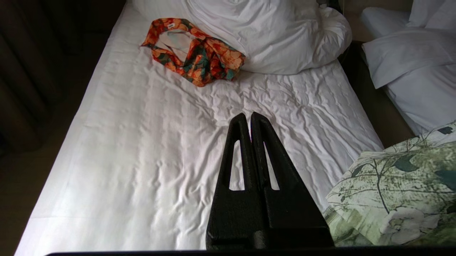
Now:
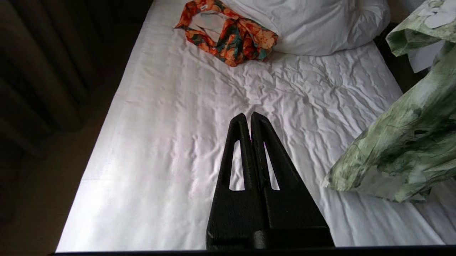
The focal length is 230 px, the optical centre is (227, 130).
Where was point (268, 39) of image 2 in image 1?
[235, 60]
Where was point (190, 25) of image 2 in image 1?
[157, 44]
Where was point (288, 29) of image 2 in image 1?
[255, 49]
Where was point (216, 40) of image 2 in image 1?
[183, 60]
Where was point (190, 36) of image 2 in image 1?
[156, 55]
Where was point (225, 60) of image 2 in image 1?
[192, 80]
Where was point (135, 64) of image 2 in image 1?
[97, 85]
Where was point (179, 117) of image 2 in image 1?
[143, 142]
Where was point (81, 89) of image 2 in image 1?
[41, 105]
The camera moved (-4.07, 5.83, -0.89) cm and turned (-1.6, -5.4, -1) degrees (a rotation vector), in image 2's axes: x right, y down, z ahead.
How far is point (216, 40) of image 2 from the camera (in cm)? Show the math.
In image 1: (183, 60)
Lens distortion: small
Corrected for the turn = (183, 60) rotated by (1.6, 5.4, 1) degrees = (206, 53)
Shift in y = 53 - 40 = 13 px
Pixels from centre = 53 - 130 = -77 px
Depth = (focal length * move down - pixels from centre * move ahead) / shift = (230 * 5.83 - (-77) * (-0.89)) / 13 = (1340.9 - 68.53) / 13 = 1272.37 / 13 = 97.9 cm
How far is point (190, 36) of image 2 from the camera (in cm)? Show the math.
In image 1: (156, 55)
Lens distortion: small
Corrected for the turn = (156, 55) rotated by (1.6, 5.4, 1) degrees = (180, 49)
Shift in y = 49 - 36 = 13 px
Pixels from centre = 49 - 130 = -81 px
Depth = (focal length * move down - pixels from centre * move ahead) / shift = (230 * 5.83 - (-81) * (-0.89)) / 13 = (1340.9 - 72.09) / 13 = 1268.81 / 13 = 97.6 cm
